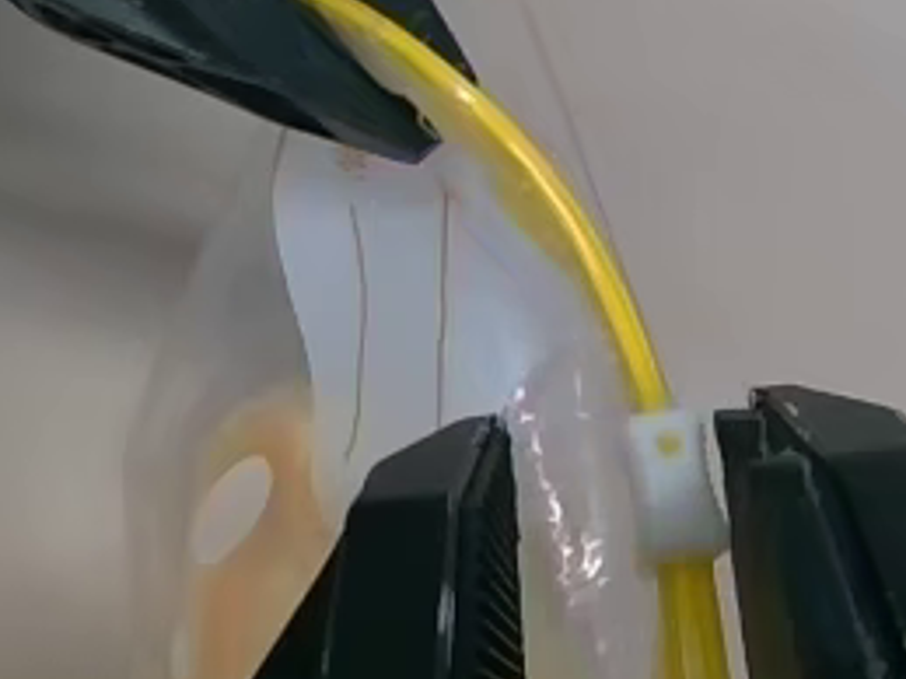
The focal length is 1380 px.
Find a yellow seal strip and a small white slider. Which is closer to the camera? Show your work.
Yellow seal strip: at (582, 239), depth ≈ 11.9 cm
Small white slider: at (683, 488), depth ≈ 9.6 cm
Depths: 9.6 < 11.9
Closer: small white slider
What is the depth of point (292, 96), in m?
0.138
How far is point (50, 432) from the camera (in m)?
0.227
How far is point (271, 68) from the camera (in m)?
0.137
